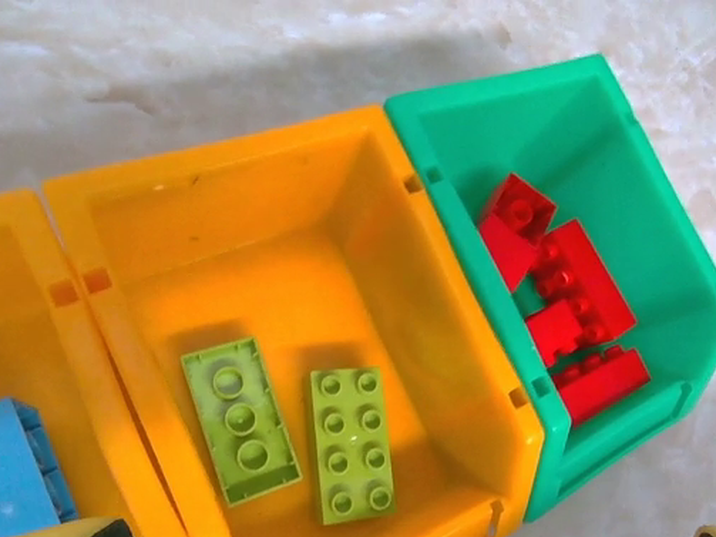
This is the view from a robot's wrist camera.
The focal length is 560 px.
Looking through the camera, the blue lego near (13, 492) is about 163 millimeters away.
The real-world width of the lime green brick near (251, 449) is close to 31 millimeters.
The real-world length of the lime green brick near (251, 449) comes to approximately 64 millimeters.
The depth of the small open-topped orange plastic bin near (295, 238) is 269 millimeters.
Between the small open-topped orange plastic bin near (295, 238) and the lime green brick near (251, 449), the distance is 102 millimeters.
